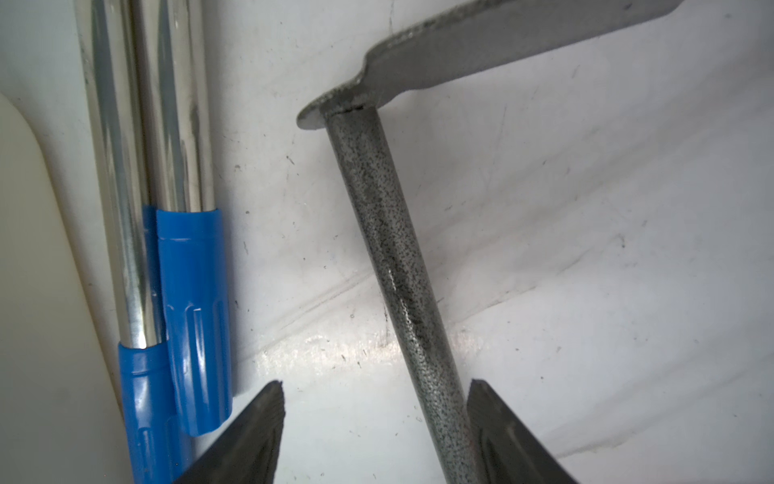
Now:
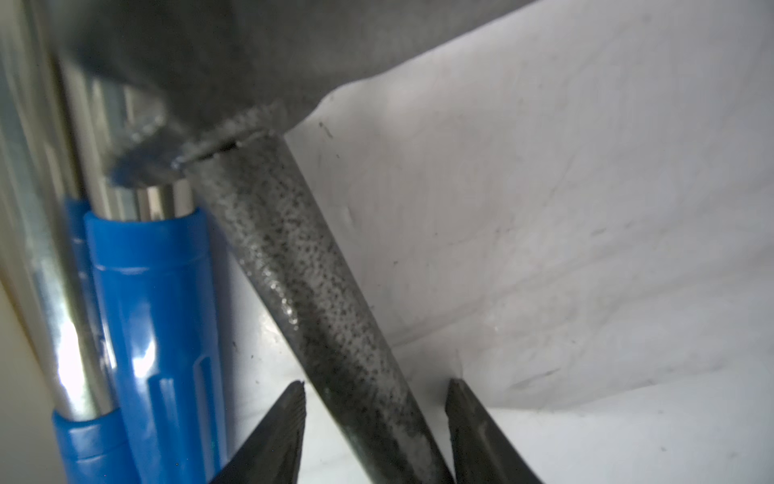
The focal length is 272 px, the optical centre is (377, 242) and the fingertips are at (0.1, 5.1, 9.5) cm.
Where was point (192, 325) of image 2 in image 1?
[213, 277]
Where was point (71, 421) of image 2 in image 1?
[130, 348]
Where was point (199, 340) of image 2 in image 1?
[216, 288]
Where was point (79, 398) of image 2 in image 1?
[138, 333]
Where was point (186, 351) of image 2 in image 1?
[209, 293]
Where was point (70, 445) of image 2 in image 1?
[128, 366]
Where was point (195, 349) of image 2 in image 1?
[214, 295]
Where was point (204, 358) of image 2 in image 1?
[219, 301]
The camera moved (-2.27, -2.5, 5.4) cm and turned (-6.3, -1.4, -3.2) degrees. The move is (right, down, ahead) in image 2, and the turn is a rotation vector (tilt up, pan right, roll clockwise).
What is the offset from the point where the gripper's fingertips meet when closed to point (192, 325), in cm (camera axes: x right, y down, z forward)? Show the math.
Same point in image 1: (213, 277)
Lens distortion: small
Corrected for the turn = (213, 277) rotated by (6.3, 1.4, 3.2) degrees = (222, 238)
Shift in y = 238 - 325 = -87 px
Pixels from centre = 238 - 242 = -4 px
Depth = (focal length * move down - pixels from centre * move ahead) / shift = (272 * (-2.5) - (-4) * 5.4) / (-87) = (-680 - (-21.6)) / (-87) = -658.4 / (-87) = 7.6 cm
Right of the camera = (x - centre x) * depth / focal length = (192 - 377) * 7.6 / 272 = -5.2 cm
Down from the camera = (y - centre y) * depth / focal length = (325 - 242) * 7.6 / 272 = 2.3 cm
From the fingertips = (right, down, depth) - fingertips = (-5.2, 2.3, 7.6) - (0.1, 5.1, 9.5) = (-5.3, -2.8, -1.9) cm
Would the fingertips close on that exact spot? no
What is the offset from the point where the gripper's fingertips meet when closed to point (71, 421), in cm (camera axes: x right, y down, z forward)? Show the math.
Same point in image 1: (130, 348)
Lens distortion: small
Corrected for the turn = (130, 348) rotated by (6.3, 1.4, 3.2) degrees = (145, 300)
Shift in y = 300 - 421 = -121 px
Pixels from centre = 300 - 242 = 58 px
Depth = (focal length * move down - pixels from centre * move ahead) / shift = (272 * (-2.5) - 58 * 5.4) / (-121) = (-680 - 313.2) / (-121) = -993.2 / (-121) = 8.2 cm
Right of the camera: about -9.3 cm
Down from the camera: about 5.1 cm
From the fingertips = (right, down, depth) - fingertips = (-9.3, 5.1, 8.2) - (0.1, 5.1, 9.5) = (-9.4, 0.0, -1.3) cm
Would the fingertips close on that exact spot? no
